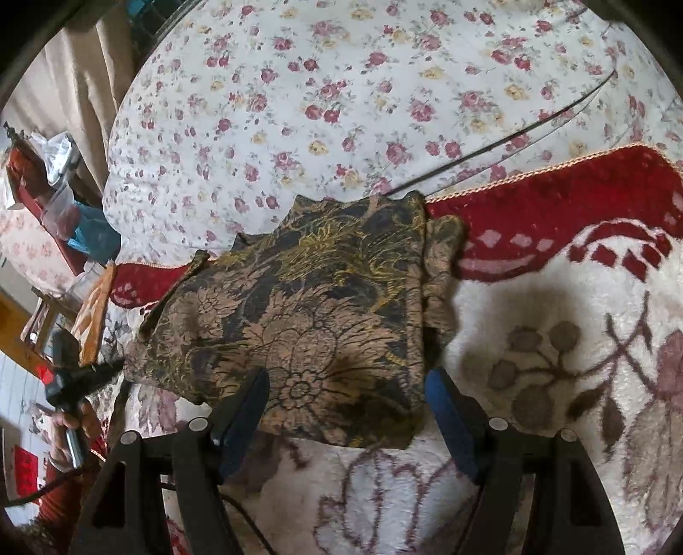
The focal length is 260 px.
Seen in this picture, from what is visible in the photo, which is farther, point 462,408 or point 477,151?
point 477,151

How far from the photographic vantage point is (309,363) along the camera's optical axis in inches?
6.84

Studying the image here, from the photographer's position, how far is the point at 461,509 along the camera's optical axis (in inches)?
3.97

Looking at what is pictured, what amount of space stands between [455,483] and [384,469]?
0.044 m

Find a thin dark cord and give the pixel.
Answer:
(512, 136)

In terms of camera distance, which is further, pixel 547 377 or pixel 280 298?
pixel 280 298

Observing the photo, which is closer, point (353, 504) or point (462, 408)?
point (462, 408)

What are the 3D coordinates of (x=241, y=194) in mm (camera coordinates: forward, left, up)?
(378, 164, 175)

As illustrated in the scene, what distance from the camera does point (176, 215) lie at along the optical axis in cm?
46.8

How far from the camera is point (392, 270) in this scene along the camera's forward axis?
0.198m

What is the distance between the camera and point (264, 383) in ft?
0.343

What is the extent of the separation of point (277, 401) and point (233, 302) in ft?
0.509

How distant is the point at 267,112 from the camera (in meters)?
0.300

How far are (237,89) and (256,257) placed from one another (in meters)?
0.284

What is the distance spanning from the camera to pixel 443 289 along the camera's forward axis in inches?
6.81

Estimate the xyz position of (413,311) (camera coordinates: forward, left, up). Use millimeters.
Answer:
(160, -44, -5)

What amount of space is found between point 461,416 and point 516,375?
0.298 ft

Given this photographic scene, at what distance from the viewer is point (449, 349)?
171mm
